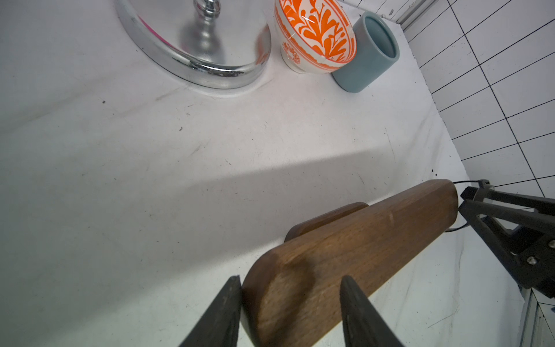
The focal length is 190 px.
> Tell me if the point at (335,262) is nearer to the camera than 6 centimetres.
no
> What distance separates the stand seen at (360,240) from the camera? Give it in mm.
124
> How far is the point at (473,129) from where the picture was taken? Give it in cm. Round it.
51
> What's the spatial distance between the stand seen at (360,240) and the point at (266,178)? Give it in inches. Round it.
4
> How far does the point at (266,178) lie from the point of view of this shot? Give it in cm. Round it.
20
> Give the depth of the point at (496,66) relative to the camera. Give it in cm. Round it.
45
